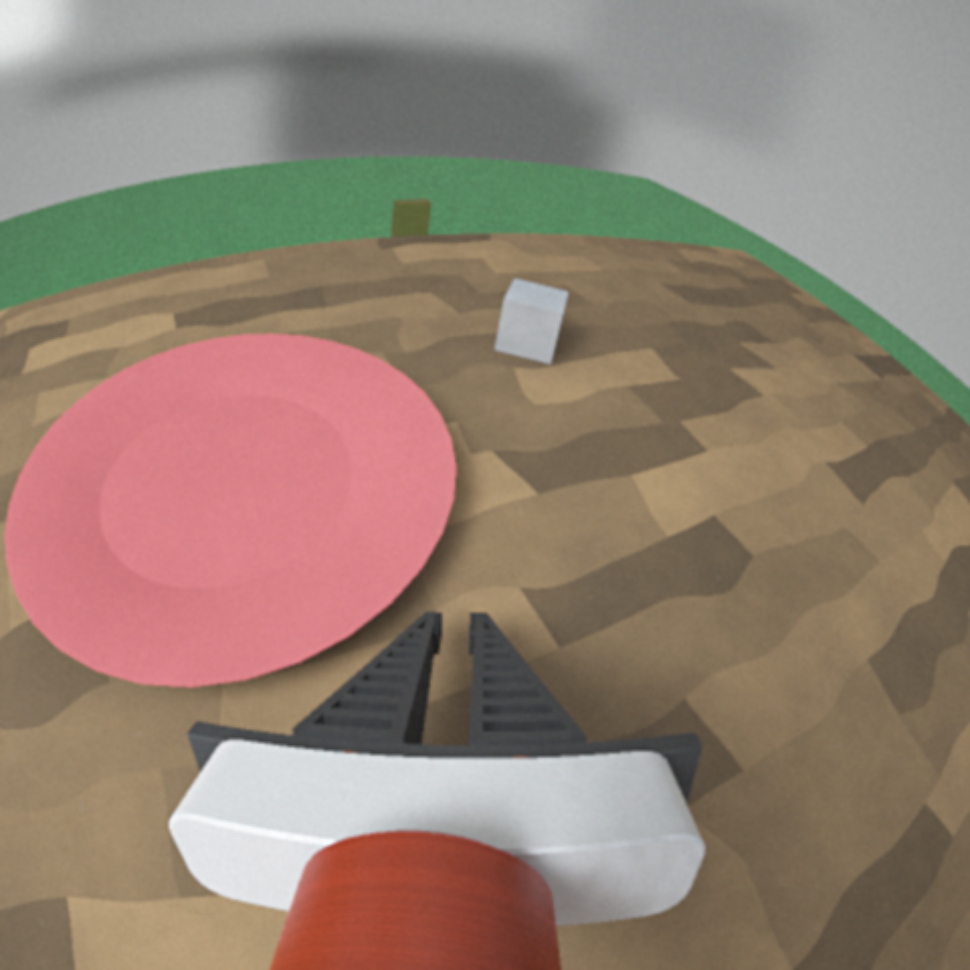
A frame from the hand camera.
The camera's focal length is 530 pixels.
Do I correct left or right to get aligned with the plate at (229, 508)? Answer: left
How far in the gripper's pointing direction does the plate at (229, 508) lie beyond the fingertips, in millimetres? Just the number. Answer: 42
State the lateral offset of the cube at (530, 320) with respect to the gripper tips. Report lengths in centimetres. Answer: 3.9 right
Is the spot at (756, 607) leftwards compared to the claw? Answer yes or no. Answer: No.
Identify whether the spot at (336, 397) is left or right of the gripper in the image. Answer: left
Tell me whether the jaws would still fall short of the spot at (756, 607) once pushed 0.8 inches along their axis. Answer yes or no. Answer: Yes.
